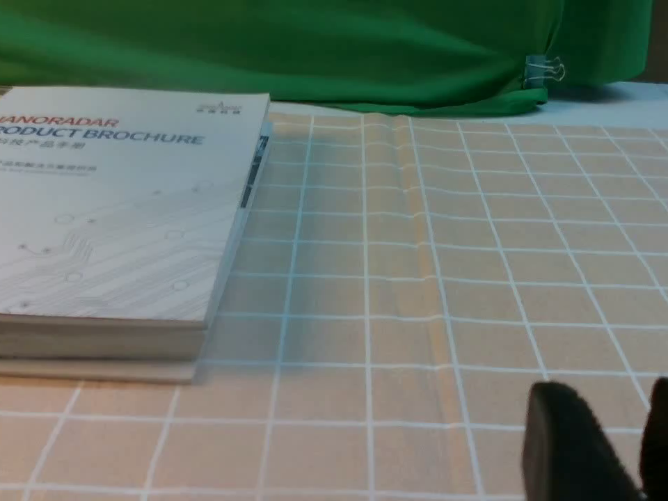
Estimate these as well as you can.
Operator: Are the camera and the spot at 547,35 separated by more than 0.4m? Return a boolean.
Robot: True
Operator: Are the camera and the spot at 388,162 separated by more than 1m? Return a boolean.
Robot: False
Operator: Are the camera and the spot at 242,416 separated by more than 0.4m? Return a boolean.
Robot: False
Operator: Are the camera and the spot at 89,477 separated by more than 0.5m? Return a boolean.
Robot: False
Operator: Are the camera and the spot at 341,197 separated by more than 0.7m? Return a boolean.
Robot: False
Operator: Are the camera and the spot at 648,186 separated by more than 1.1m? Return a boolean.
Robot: False
